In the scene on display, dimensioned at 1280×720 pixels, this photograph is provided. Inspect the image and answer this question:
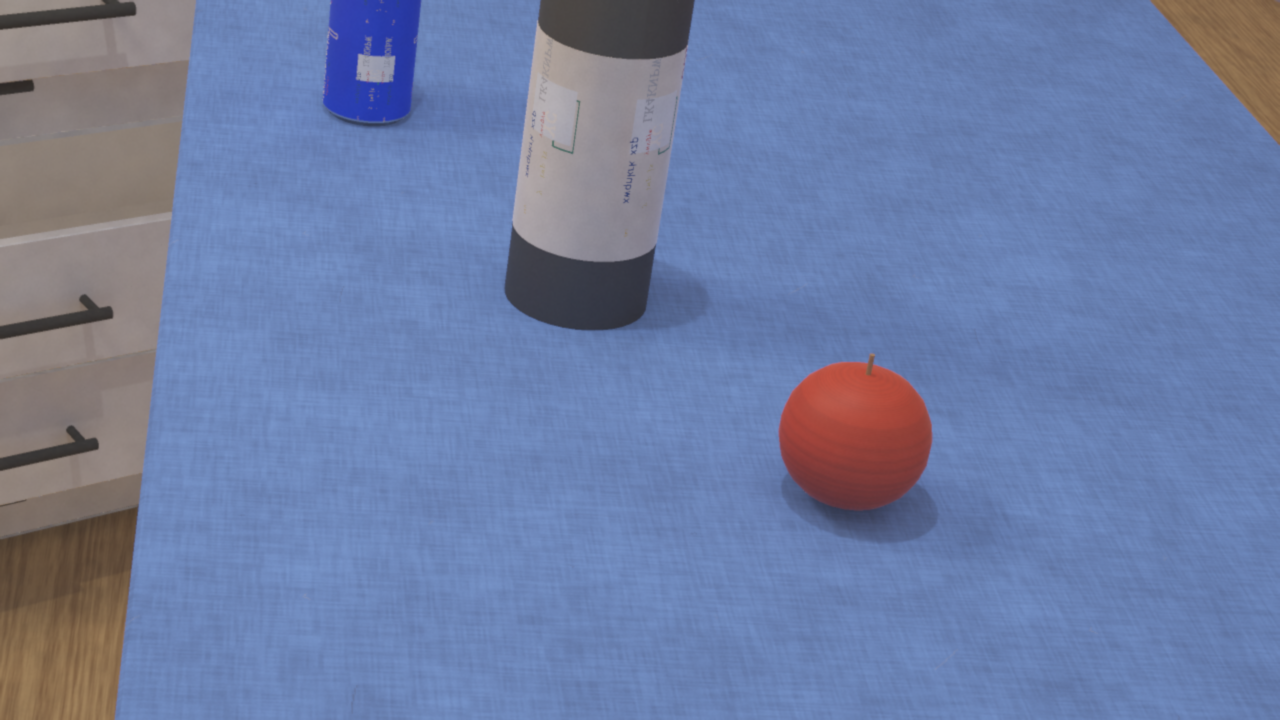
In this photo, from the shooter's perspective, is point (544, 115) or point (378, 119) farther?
point (378, 119)

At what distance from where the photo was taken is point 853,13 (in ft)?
5.575

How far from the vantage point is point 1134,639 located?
1020mm

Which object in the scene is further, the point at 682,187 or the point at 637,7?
the point at 682,187

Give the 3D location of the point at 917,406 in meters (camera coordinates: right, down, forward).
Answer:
(0.126, 0.021, 1.060)

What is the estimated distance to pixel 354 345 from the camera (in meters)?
1.155

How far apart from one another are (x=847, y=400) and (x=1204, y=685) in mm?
198

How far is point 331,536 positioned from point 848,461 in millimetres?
232

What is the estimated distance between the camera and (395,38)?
53.91 inches

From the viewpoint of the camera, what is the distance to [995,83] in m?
1.612

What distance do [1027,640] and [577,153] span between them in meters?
0.334

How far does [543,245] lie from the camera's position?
3.893 ft

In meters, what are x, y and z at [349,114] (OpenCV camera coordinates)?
(-0.173, -0.146, 1.388)

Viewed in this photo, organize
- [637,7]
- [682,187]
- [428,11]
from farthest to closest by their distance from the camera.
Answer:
[428,11], [682,187], [637,7]

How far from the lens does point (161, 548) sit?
0.977m

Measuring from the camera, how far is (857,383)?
41.56 inches

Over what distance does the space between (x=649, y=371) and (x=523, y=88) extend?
365mm

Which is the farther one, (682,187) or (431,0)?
(431,0)

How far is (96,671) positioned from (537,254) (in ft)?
3.324

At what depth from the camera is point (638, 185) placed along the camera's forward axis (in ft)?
3.845

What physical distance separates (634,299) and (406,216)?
0.521 feet

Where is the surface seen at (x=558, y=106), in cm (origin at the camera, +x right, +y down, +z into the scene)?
(-4.0, -12.5, 115.2)

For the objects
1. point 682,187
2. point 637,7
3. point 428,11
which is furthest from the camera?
point 428,11
